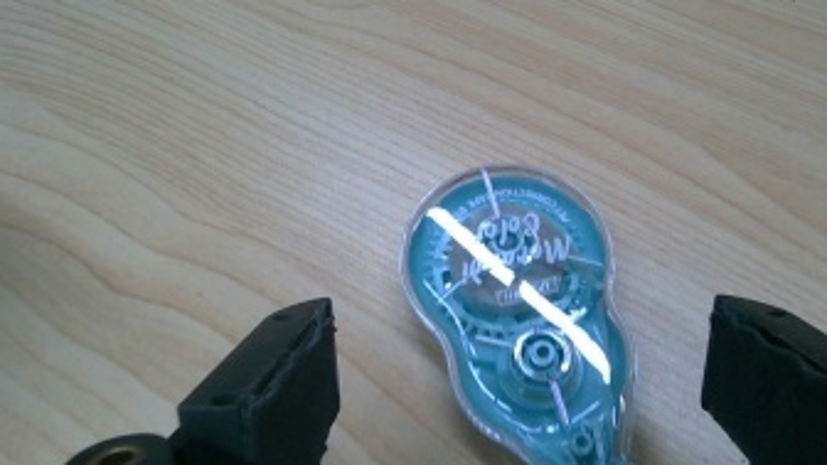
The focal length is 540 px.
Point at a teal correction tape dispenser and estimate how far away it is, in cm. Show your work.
Location: (508, 247)
Edge pixels: (458, 400), (618, 324)
Size in the image = √((618 - 458)² + (400 - 324)²) = 177 px
Real size ≈ 4.0 cm
Depth = focal length · real size / size in the image = 540 · 4.0 / 177 = 12.2 cm
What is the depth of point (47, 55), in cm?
18.8
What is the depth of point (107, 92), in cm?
17.8
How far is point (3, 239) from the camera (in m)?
0.152
